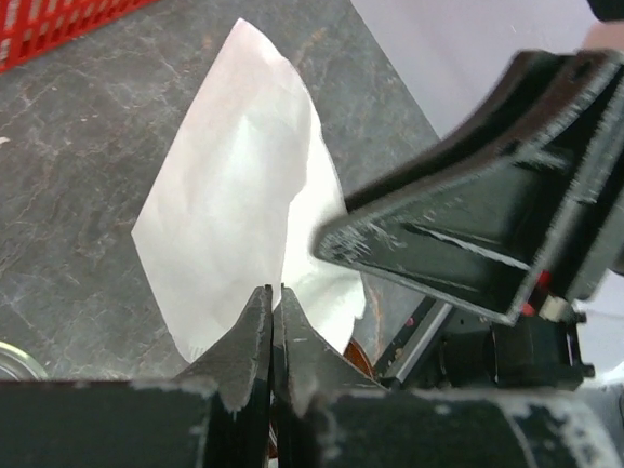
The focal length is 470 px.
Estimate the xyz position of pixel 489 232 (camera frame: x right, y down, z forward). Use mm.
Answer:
(67, 0, 182)

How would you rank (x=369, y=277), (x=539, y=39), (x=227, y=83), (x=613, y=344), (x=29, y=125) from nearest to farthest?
(x=227, y=83)
(x=29, y=125)
(x=613, y=344)
(x=369, y=277)
(x=539, y=39)

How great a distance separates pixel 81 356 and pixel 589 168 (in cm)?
32.1

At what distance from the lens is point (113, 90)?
396 millimetres

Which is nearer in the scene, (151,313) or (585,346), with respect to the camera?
(151,313)

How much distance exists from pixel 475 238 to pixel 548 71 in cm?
7.4

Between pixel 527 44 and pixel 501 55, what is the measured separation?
0.033 meters

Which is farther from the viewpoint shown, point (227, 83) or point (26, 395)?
point (227, 83)

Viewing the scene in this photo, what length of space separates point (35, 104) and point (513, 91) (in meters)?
0.339

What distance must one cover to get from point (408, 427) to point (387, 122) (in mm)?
615

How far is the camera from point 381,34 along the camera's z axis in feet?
2.235

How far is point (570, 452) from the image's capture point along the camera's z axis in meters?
0.031

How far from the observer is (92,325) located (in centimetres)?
33.0

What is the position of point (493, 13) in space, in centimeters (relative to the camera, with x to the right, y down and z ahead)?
(22.9, -28.0, 60.8)

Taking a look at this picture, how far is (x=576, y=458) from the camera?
3.1cm

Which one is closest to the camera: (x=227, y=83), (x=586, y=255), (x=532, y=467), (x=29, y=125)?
(x=532, y=467)

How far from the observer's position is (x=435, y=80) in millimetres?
695

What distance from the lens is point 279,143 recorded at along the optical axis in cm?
15.6

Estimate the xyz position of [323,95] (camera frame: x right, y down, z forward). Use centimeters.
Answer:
(1.3, -16.5, 56.0)

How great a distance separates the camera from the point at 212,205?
154 millimetres

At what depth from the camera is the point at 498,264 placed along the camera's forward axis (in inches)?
7.26

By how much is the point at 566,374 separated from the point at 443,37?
0.462 metres
